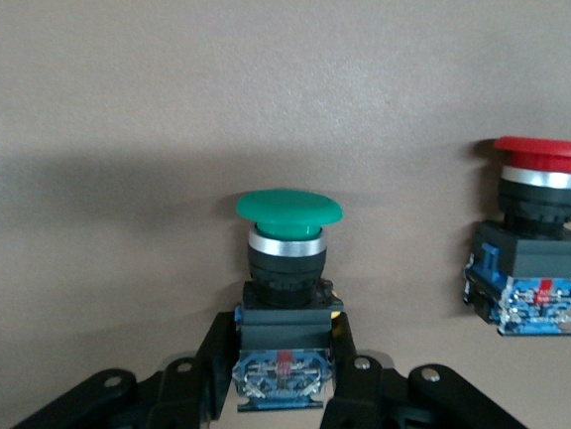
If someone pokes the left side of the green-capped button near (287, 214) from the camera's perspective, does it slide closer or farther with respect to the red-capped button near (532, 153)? closer
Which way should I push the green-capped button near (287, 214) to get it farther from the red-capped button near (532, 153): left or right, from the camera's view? left
